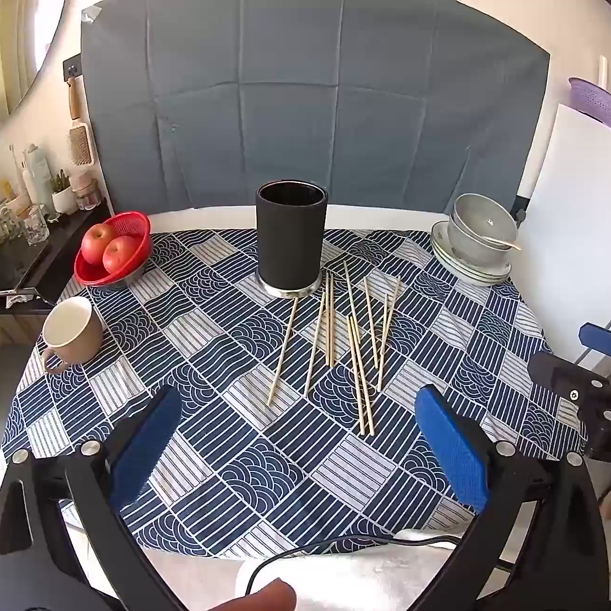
How is the tan mug positioned relative to the camera? Give its x, y, z in inches, where the axes are x right, y forward, z up.
Answer:
(-12.4, 12.4, -2.0)
